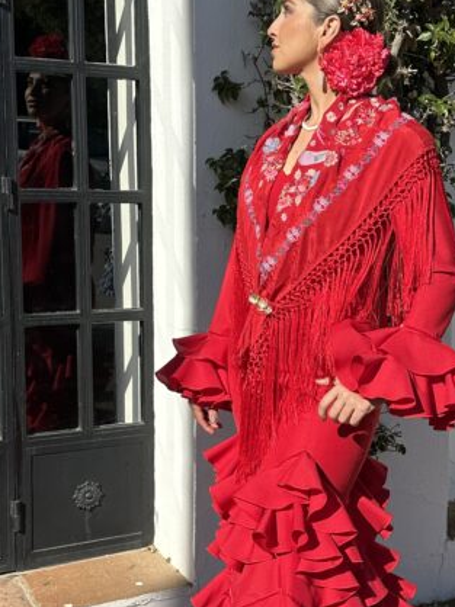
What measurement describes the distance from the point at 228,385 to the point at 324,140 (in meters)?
0.70

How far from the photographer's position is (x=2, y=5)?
3.34m

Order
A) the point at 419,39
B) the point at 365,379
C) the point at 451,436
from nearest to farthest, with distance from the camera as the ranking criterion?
the point at 365,379 → the point at 419,39 → the point at 451,436

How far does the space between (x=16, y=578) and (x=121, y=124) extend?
5.23 ft

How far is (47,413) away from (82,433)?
0.14 metres

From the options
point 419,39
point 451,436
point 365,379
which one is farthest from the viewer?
point 451,436

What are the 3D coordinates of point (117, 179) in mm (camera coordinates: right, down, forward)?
(-384, -434, 3662)

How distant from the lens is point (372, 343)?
7.81 feet

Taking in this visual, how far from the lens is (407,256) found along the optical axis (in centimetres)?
245

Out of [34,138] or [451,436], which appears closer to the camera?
[34,138]

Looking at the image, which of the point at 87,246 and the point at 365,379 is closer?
the point at 365,379

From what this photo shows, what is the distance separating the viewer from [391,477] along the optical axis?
3.77 meters

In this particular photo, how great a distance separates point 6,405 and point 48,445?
0.67ft

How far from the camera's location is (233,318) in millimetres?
2770

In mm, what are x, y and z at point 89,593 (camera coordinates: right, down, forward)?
(-455, 958, 3424)

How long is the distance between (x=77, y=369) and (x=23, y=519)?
54 centimetres

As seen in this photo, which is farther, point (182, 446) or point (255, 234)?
point (182, 446)

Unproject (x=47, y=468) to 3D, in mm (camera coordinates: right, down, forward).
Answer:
(-612, 563, 3553)

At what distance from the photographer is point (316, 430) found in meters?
2.49

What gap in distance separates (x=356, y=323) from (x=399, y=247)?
21 centimetres

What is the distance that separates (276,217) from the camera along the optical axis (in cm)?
254

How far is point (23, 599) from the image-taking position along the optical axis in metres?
3.37

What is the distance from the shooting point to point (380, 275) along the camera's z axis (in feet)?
8.23
